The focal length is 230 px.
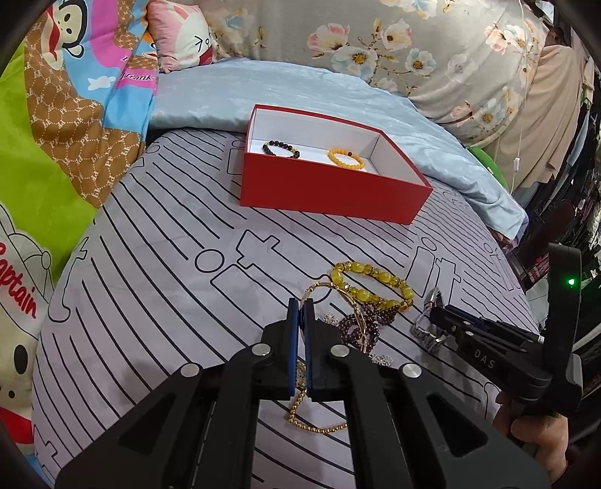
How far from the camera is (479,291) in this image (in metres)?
0.245

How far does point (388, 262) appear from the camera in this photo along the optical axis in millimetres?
239

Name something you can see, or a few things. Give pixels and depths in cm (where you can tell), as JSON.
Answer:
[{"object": "watch", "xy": [428, 320], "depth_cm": 20.1}, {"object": "dark bead bracelet", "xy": [283, 146]}, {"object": "light blue blanket", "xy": [301, 90], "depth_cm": 56.4}, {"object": "red box", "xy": [331, 188], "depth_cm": 23.8}, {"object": "orange bead bracelet", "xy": [346, 158]}, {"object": "thin gold bangle", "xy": [351, 301]}]

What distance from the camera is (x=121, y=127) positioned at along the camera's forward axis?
10.33 inches

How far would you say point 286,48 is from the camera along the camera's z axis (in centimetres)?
79.0

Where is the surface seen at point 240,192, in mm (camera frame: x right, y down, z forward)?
(-70, -61, 258)

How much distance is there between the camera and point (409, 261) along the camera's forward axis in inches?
9.74

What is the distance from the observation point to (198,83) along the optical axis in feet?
1.481

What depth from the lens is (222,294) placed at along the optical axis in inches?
6.79

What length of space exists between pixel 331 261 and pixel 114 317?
202 millimetres

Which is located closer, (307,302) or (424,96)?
(307,302)

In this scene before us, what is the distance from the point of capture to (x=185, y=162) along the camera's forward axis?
274 millimetres

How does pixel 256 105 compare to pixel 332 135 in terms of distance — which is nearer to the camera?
pixel 256 105

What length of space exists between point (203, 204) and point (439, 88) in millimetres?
1300

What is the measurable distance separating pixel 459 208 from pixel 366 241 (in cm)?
29.4

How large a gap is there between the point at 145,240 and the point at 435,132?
106.2 cm

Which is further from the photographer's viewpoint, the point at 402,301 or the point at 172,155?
the point at 172,155

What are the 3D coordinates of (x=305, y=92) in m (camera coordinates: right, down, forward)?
(0.015, -0.433, 0.559)
